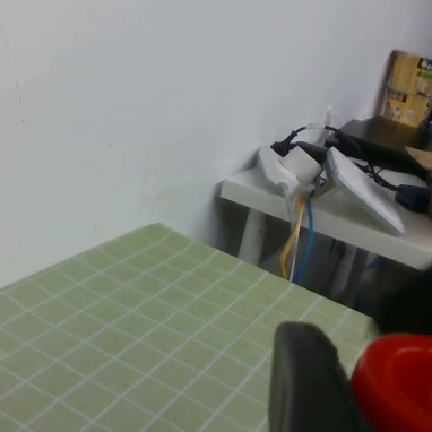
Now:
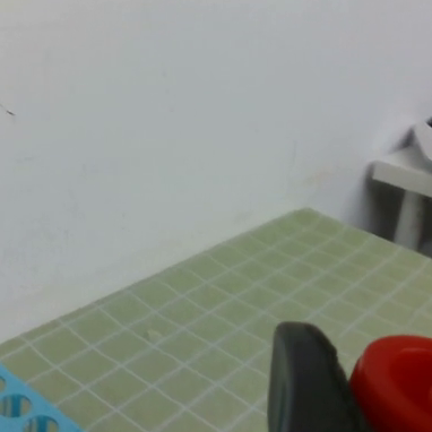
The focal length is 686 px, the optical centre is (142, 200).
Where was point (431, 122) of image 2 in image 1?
[274, 147]
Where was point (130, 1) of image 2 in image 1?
out of view
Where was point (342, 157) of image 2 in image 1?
[191, 175]
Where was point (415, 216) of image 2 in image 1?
[257, 232]
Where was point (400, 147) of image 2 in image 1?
[246, 168]
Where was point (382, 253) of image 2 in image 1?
[225, 267]
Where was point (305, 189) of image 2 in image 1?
[156, 204]
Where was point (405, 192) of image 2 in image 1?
[249, 210]
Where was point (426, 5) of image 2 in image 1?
[270, 34]
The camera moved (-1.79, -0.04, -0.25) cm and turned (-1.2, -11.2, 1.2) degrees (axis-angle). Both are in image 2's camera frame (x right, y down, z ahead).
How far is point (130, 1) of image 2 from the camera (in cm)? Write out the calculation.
In image 1: out of view, so can't triangulate
Depth ≈ 64.0 cm
